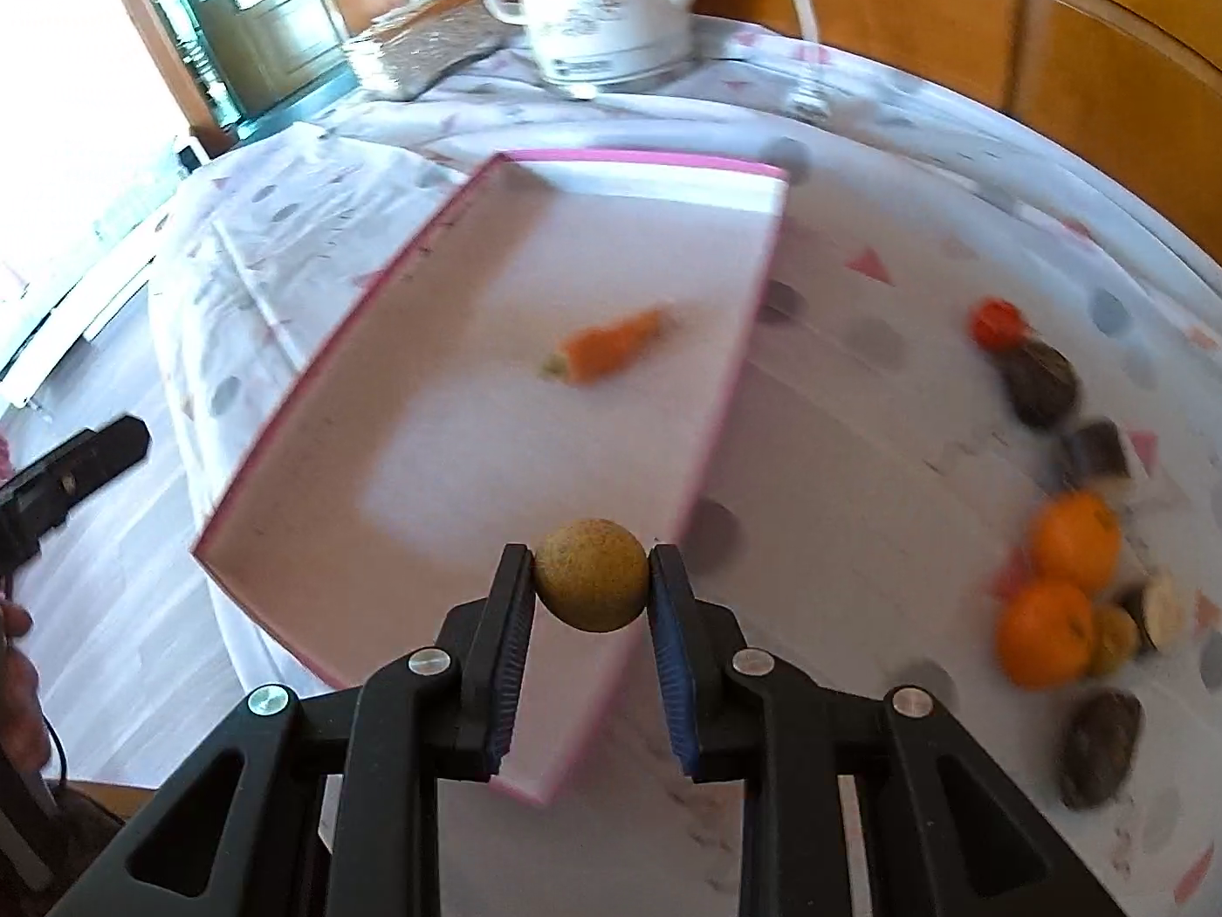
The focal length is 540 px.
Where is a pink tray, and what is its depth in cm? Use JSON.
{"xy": [477, 192], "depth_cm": 31.4}
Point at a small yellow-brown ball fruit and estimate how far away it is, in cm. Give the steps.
Location: (591, 575)
Endpoints: (534, 579), (649, 574)
Apparent size = sqrt((649 - 534)^2 + (579 - 574)^2) = 115 px
Real size ≈ 2.3 cm
Depth = focal length * real size / apparent size = 540 * 2.3 / 115 = 10.8 cm
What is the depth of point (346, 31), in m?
1.118
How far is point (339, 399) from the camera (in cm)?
25.7
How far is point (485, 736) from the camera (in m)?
0.065
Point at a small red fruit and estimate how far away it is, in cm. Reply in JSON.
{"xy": [997, 321], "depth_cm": 19.5}
